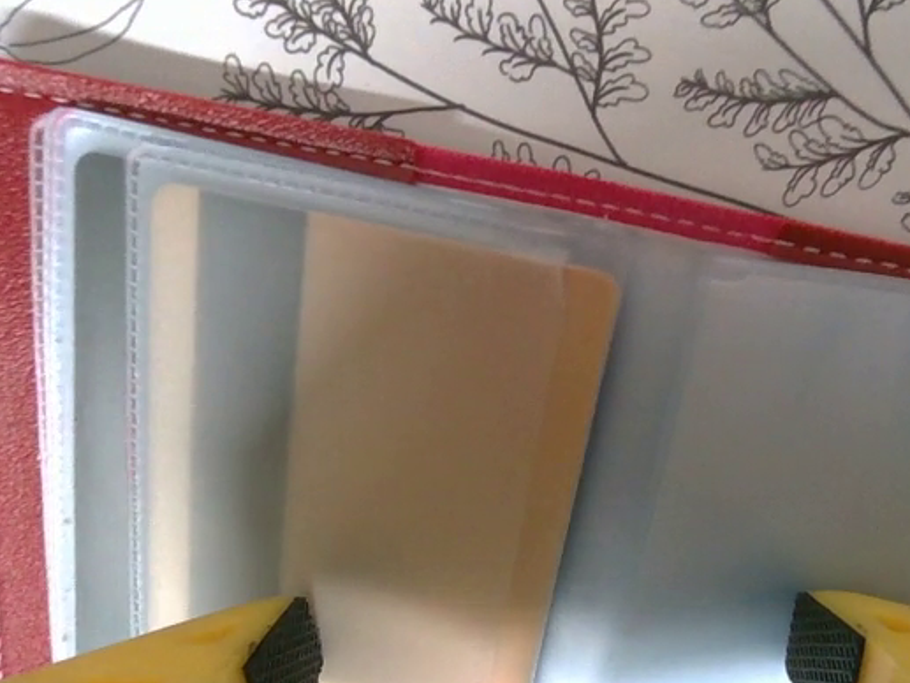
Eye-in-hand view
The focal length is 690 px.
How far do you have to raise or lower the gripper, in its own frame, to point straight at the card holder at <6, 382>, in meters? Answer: 0.031 up
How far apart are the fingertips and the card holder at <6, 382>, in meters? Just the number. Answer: 0.080
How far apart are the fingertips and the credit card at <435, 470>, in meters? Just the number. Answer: 0.028
